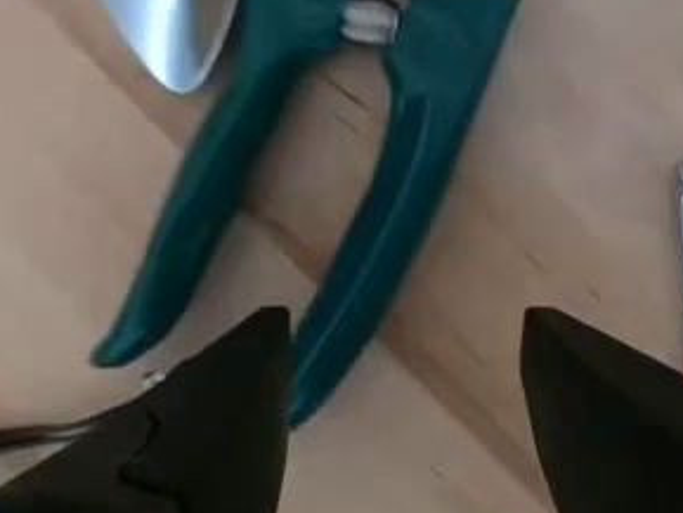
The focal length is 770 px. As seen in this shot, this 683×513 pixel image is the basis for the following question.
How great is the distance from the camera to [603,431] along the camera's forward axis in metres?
0.080

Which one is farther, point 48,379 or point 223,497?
point 48,379

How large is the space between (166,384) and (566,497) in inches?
1.93

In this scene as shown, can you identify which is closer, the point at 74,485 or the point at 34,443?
the point at 74,485

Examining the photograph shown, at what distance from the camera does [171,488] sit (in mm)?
61

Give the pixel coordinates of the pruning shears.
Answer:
(428, 131)

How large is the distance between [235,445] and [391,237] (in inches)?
2.73

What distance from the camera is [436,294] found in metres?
0.153

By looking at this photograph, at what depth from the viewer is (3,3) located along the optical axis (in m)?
0.154

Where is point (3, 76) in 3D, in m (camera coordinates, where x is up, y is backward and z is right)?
(0.037, -0.156, -0.070)

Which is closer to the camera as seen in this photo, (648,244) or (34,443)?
(648,244)

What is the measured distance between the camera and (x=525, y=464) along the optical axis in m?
0.157

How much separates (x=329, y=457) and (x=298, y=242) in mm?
46

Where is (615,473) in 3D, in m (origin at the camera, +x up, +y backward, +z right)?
(-0.022, -0.078, 0.028)

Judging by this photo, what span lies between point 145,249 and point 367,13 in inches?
2.61

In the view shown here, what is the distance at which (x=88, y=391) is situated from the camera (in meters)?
0.166

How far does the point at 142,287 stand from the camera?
145 millimetres

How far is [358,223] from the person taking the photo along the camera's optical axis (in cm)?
14.1
